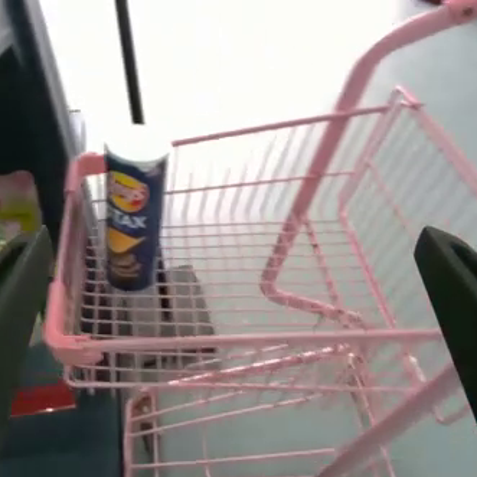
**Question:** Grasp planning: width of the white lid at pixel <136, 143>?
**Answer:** 6.1 cm

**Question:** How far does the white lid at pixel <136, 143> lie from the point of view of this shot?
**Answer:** 47.4 cm

